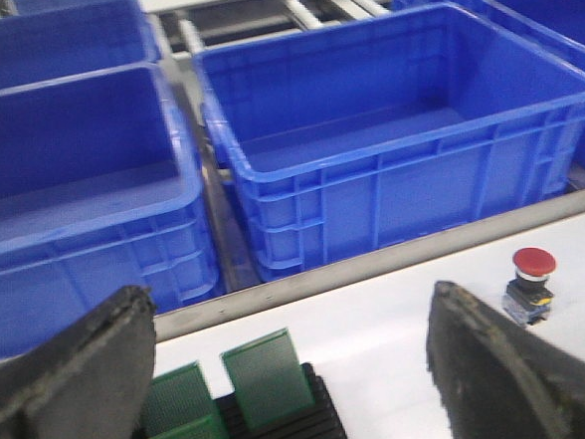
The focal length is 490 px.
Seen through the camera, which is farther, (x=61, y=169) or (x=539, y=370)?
(x=61, y=169)

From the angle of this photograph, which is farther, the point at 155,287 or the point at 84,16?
the point at 84,16

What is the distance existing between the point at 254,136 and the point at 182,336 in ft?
1.167

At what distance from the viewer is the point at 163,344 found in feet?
1.798

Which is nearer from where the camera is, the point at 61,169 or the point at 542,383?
the point at 542,383

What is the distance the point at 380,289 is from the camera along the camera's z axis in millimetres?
582

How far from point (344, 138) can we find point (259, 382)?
1.526 feet

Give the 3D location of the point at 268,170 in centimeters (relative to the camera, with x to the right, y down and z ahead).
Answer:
(-3.6, -7.3, 72.5)

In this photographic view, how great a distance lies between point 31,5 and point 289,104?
4.854ft

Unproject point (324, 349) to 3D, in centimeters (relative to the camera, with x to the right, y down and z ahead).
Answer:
(3.4, 13.6, 51.8)

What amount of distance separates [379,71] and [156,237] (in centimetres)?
49.3

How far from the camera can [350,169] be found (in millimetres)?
496

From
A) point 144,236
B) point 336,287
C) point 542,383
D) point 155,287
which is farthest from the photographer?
point 336,287

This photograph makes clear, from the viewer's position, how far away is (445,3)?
0.760 meters

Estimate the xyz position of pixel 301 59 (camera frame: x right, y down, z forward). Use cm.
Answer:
(1.4, -24.3, 73.3)

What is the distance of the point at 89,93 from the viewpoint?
667 millimetres

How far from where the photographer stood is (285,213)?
1.673ft

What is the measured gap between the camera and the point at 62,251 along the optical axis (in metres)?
0.445

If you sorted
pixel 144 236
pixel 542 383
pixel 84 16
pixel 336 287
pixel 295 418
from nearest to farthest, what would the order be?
pixel 542 383 < pixel 295 418 < pixel 144 236 < pixel 336 287 < pixel 84 16

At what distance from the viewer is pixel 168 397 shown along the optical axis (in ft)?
1.311

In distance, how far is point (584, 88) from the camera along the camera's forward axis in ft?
1.856

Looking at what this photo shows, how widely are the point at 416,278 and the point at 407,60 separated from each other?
1.279 ft

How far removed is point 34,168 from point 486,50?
2.231 feet
